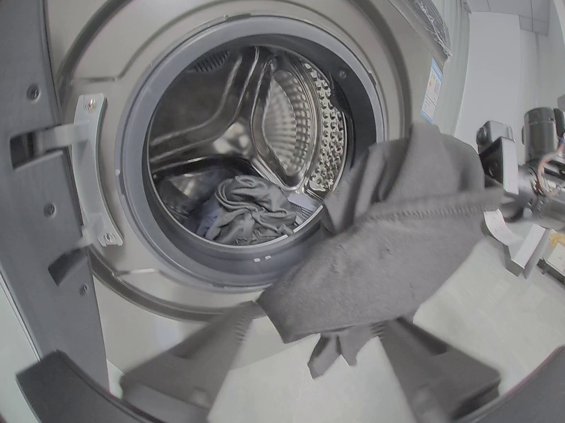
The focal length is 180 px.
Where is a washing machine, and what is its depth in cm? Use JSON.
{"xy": [227, 72], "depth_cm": 34.3}
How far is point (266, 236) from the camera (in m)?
0.34
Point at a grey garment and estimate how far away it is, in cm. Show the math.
Position in the image: (255, 211)
Opposite edges: (218, 207), (295, 216)
Apparent size = √((295 − 218)² + (216 − 207)²) = 78 px
Actual size ≈ 16.0 cm
Distance from the camera = focal length × actual size / apparent size = 180 × 16.0 / 78 = 36.9 cm
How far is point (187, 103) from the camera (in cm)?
32.4
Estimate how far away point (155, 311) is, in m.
0.17
